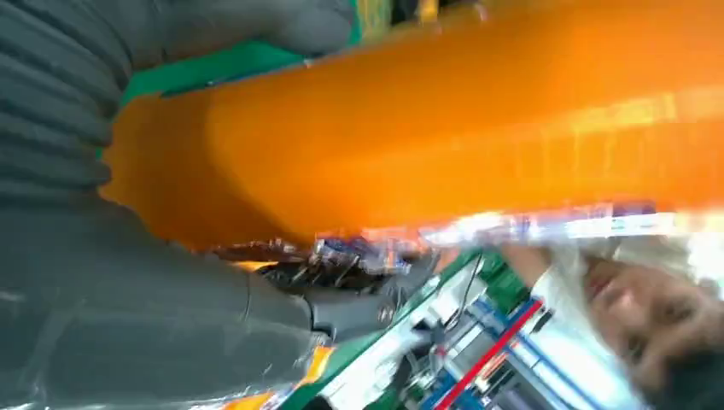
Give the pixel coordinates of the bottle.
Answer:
(444,145)

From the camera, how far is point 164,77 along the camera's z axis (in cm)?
21.0

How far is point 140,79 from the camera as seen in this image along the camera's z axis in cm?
20.4

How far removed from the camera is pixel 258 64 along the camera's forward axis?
0.787ft
